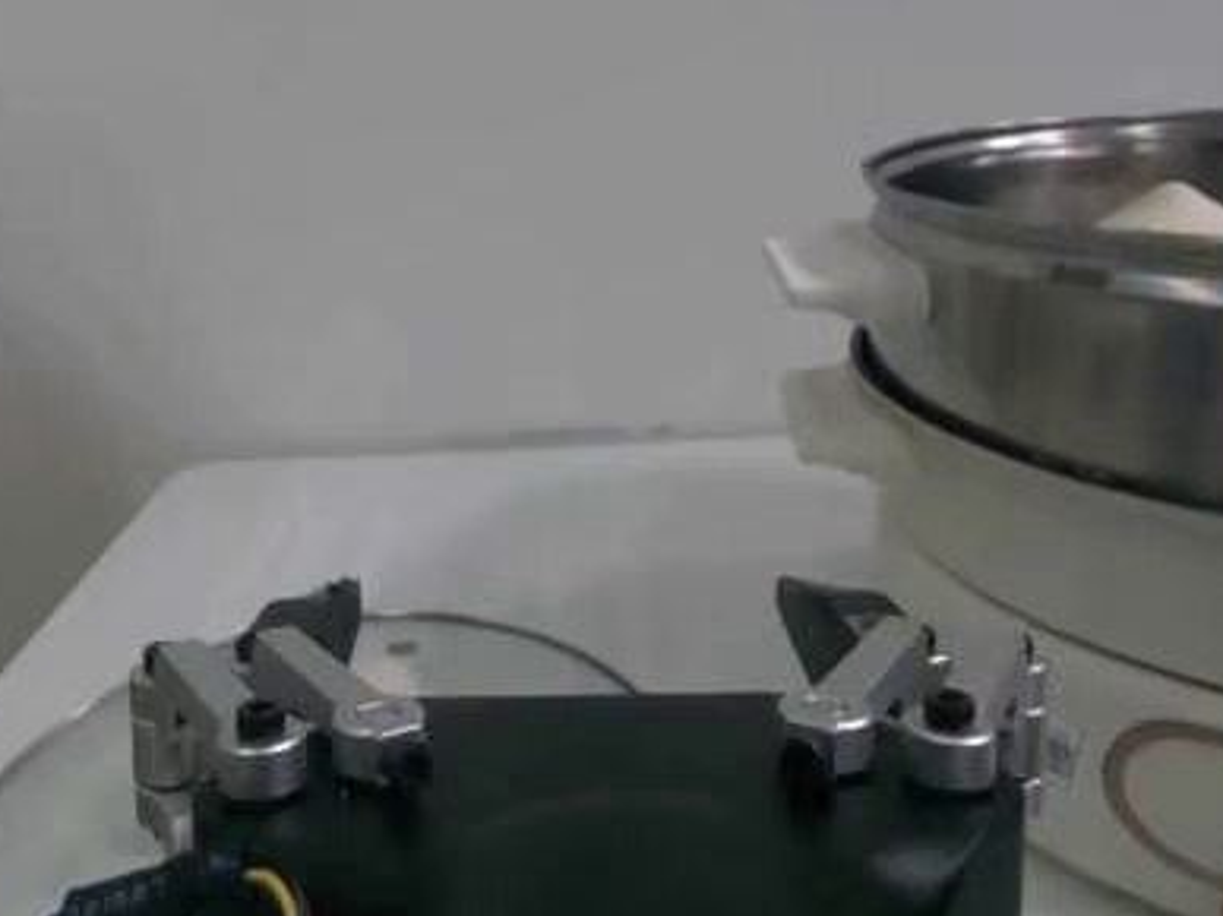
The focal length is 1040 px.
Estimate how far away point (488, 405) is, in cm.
71.8
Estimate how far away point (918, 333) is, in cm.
34.4
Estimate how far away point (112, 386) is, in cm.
73.2
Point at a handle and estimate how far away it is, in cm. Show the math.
Pixel: (842, 273)
Opposite edges: (775, 274), (924, 274)
Apparent span = 924 − 775 = 149 px
Physical span ≈ 4.8 cm
Distance = focal length × physical span ÷ apparent span = 1040 × 4.8 ÷ 149 = 33.5 cm
